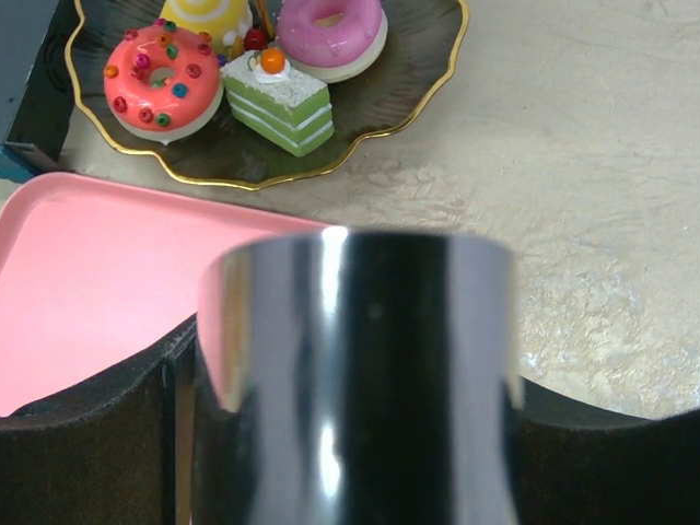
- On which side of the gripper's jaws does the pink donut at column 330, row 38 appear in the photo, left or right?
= right
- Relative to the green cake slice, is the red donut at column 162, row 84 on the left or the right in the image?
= left
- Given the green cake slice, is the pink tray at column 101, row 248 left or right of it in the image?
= left
